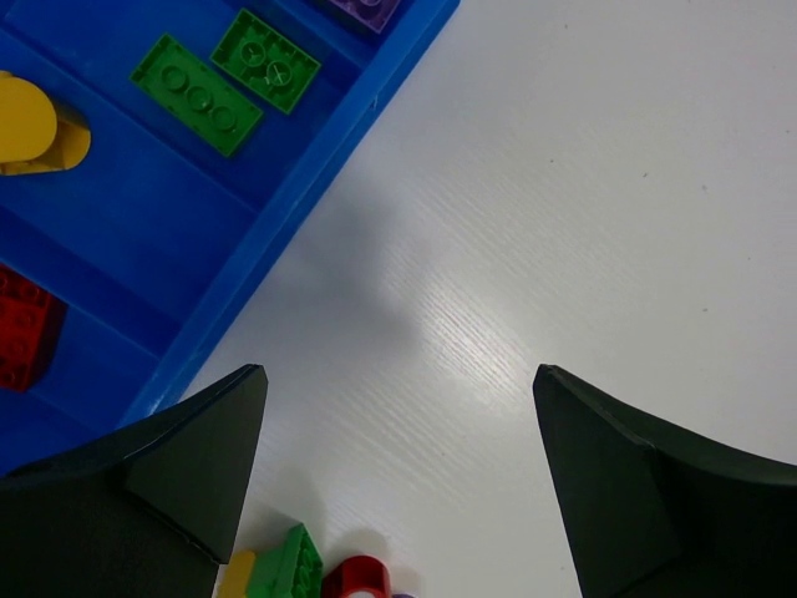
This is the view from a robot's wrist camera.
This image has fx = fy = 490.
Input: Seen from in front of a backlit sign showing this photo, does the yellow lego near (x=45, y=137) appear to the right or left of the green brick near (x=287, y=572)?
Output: left
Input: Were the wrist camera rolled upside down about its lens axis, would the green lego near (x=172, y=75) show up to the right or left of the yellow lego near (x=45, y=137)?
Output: left
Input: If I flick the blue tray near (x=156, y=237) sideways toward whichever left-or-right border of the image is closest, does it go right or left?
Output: left
